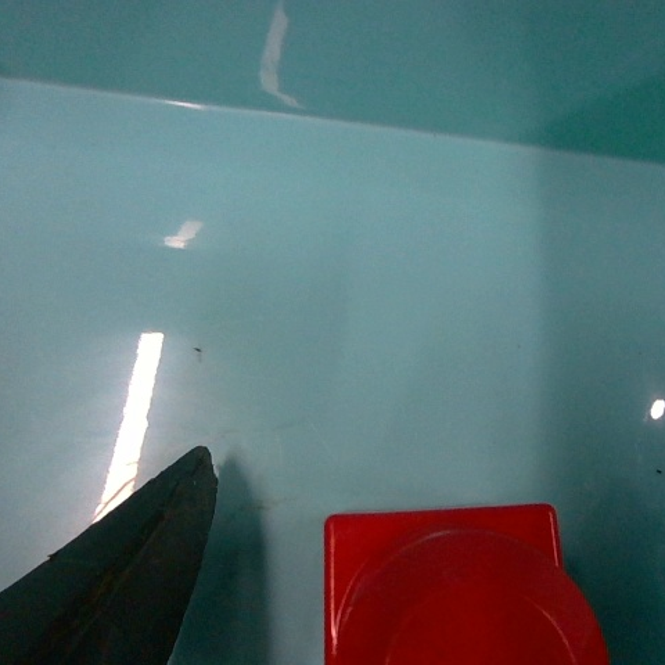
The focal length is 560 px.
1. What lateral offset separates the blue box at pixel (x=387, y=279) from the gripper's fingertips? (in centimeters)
left 1.1 cm
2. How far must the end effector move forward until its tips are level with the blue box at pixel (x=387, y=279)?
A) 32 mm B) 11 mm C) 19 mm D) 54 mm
A
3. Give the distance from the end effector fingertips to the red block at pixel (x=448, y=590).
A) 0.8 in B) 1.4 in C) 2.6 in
B
